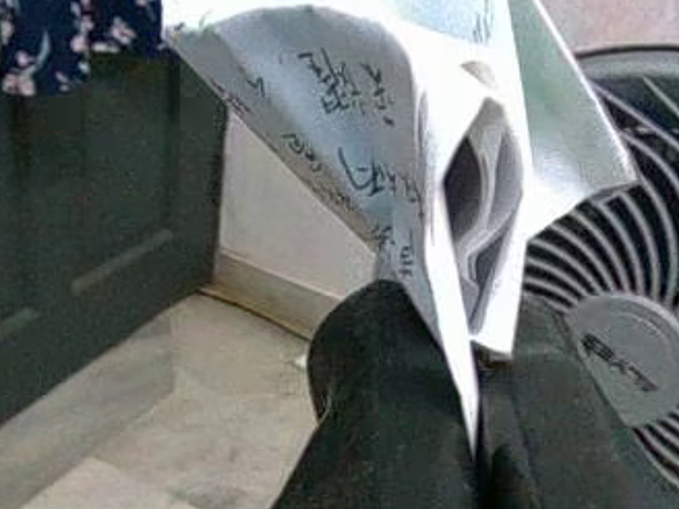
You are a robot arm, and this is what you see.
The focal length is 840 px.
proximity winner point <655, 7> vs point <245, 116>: Point <245, 116>
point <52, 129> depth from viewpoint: 103cm
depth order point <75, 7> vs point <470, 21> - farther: Point <75, 7>
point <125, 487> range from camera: 105cm
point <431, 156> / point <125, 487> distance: 105cm
